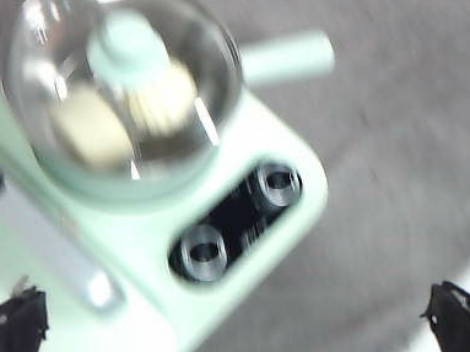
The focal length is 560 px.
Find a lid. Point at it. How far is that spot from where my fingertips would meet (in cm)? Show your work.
Where the fingertips would meet: at (244, 302), depth ≈ 12.3 cm
Lid: at (120, 75), depth ≈ 34.7 cm
Ahead = object depth - fingertip depth = 34.7 - 12.3 = 22.4 cm
Right of the fingertips ≈ -7.5 cm
Down from the fingertips ≈ -8.8 cm
Distance = sqrt(ahead^2 + right^2 + down^2) = sqrt(22.4^2 + (-7.5)^2 + (-8.8)^2) = 25.2 cm
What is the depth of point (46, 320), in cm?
12.9
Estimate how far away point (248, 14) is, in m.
0.58
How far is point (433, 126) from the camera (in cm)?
57.7
